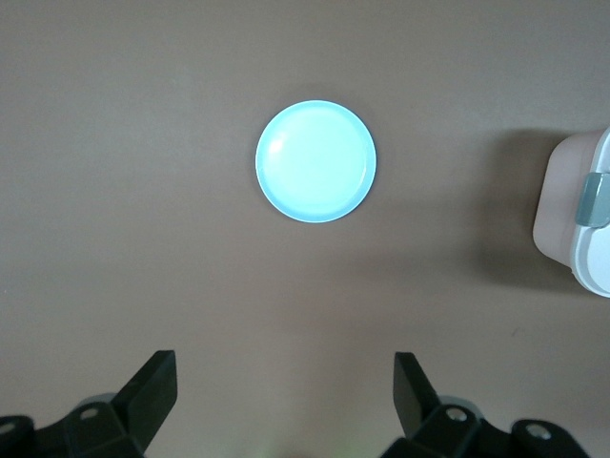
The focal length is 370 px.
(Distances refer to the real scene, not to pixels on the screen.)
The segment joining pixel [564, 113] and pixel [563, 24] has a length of 12.8 cm.
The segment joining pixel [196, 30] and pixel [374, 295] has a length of 50.3 cm.
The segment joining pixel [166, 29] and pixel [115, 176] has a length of 24.0 cm.
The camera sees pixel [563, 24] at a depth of 54.7 cm.
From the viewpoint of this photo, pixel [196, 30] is 55.4 cm away.
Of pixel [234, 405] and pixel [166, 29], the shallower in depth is pixel [166, 29].
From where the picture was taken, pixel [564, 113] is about 56.8 cm away.
